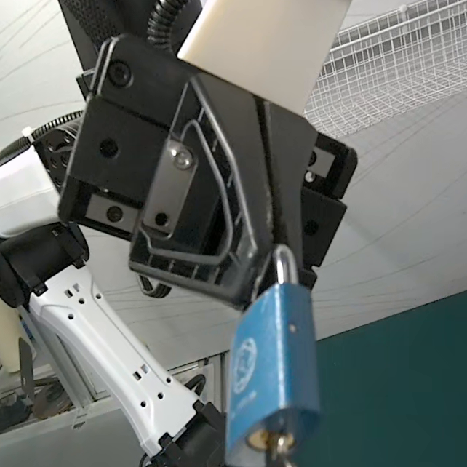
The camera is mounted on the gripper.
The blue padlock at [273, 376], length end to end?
about 3.7 centimeters

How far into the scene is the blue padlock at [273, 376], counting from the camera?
about 8.2 centimeters

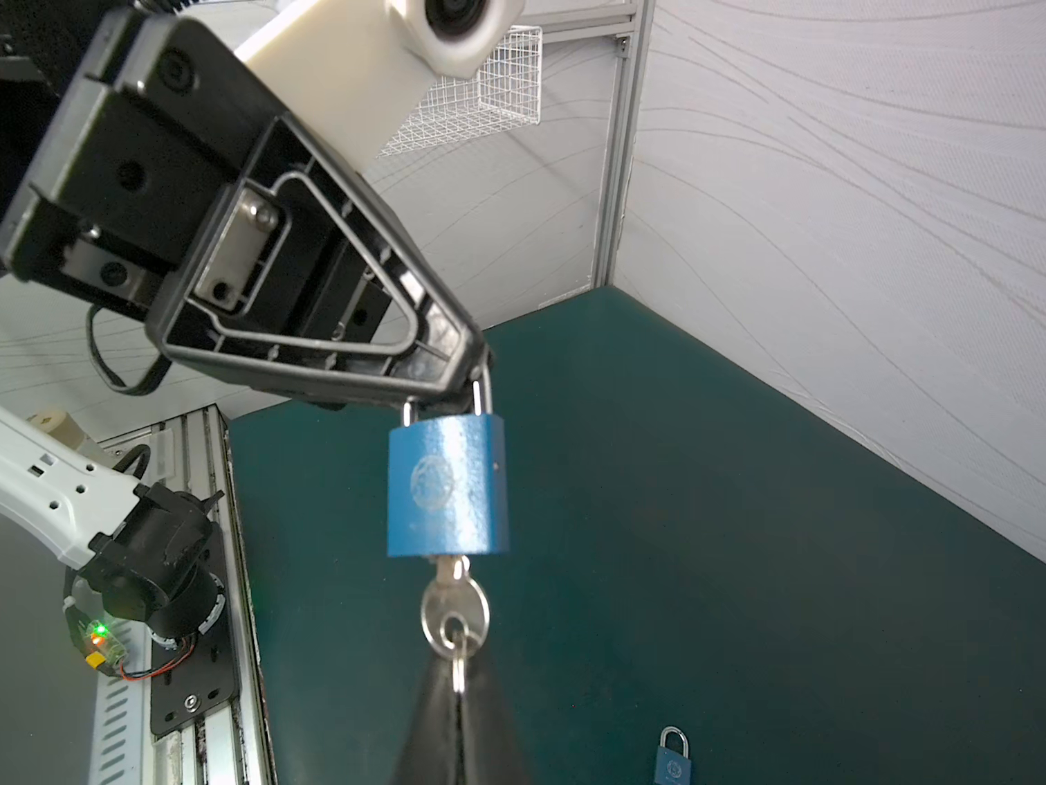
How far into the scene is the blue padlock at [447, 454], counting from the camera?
about 8.6 centimeters

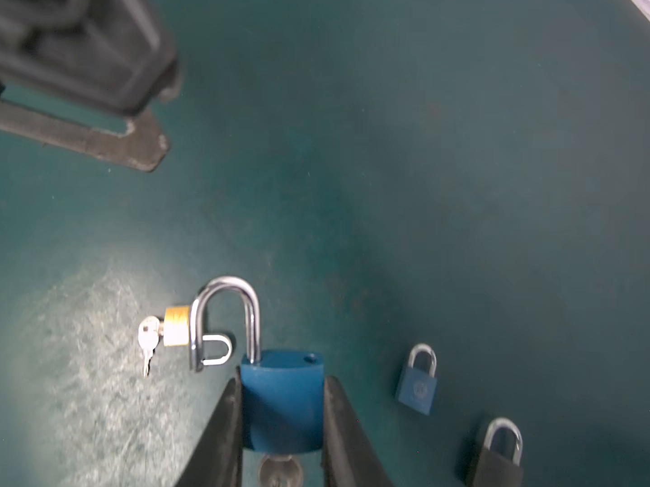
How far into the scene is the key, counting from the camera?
about 22.4 centimeters

